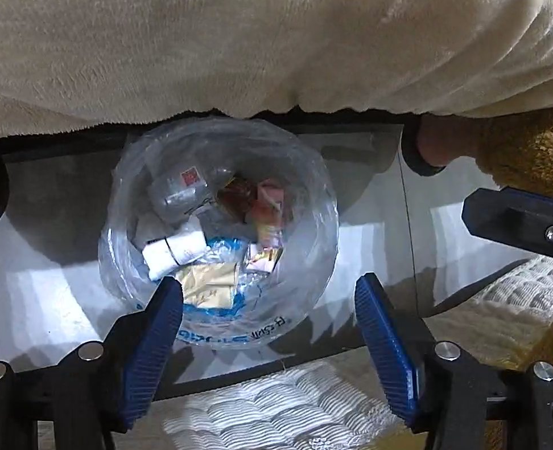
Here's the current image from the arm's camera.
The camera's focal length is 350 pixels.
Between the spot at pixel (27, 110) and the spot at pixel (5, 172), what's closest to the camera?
The spot at pixel (27, 110)
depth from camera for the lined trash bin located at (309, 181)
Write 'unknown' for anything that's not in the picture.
39.1 cm
